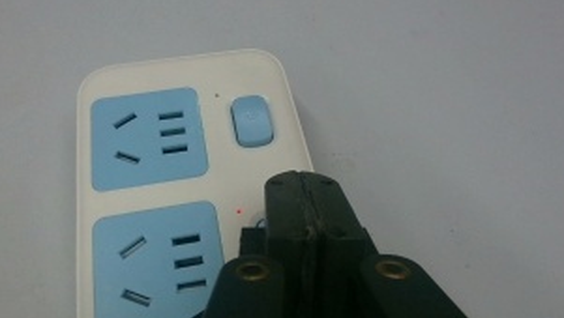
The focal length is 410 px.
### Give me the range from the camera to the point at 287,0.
approximately 201 mm

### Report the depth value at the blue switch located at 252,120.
approximately 128 mm

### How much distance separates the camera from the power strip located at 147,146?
approximately 121 mm

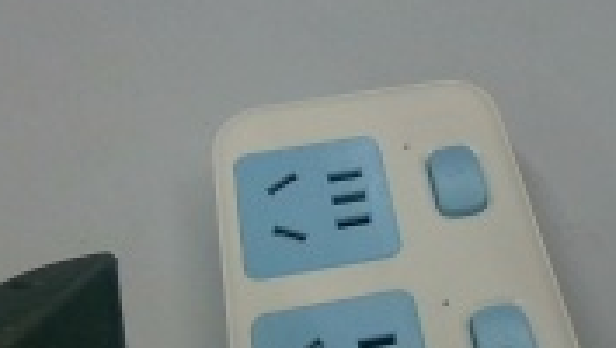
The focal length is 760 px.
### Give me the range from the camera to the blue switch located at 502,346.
approximately 144 mm

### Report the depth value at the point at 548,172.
approximately 203 mm

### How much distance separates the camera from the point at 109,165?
approximately 221 mm

